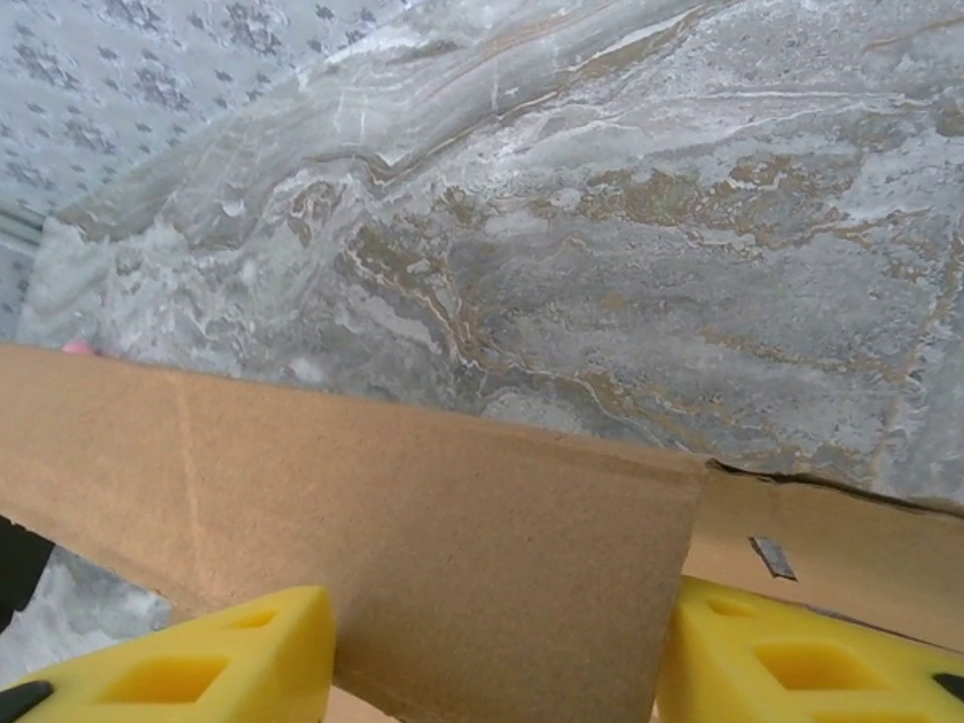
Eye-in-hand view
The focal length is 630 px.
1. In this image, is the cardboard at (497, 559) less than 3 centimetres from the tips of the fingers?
yep
